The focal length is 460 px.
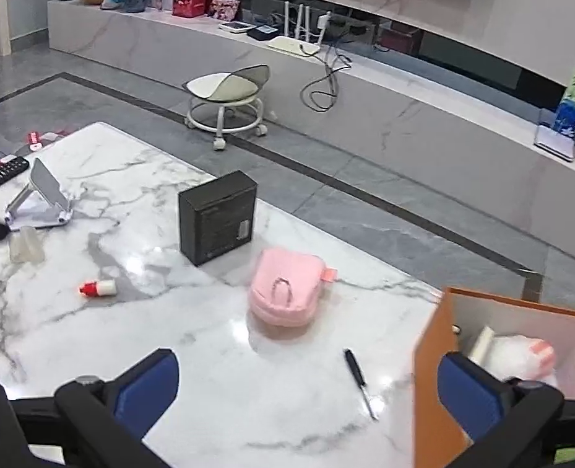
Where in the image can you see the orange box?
(433,388)

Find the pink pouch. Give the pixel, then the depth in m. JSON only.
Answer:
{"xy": [285, 292], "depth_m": 0.526}

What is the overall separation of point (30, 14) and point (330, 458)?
2984 millimetres

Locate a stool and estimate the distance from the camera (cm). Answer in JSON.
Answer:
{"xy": [226, 103], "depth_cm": 157.9}

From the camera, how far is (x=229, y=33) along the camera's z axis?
1818mm

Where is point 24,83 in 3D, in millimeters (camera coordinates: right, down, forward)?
(-1343, -766, 2009)

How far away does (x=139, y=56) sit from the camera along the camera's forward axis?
2062 mm

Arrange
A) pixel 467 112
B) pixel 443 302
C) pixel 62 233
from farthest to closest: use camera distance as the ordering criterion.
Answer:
pixel 467 112, pixel 62 233, pixel 443 302

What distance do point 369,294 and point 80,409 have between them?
564 mm

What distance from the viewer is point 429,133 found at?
59.90 inches

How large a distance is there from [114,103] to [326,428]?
1799 mm

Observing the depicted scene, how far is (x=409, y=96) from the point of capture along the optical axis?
4.912 feet

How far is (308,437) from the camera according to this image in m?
0.449

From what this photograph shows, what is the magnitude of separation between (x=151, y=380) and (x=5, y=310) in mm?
517

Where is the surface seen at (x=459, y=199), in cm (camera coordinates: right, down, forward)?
(61.2, -12.4, 158.4)

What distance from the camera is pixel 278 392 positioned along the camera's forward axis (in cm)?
49.0

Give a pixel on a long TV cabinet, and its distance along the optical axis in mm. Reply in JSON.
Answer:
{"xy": [380, 97], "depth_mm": 1553}

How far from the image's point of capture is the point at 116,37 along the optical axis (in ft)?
6.850

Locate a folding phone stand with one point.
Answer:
(40, 202)

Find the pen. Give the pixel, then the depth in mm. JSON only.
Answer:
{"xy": [360, 382], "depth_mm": 504}

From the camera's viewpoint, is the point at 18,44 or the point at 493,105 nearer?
the point at 493,105

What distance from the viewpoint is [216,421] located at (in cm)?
45.3

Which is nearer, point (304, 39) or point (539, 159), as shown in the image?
point (539, 159)
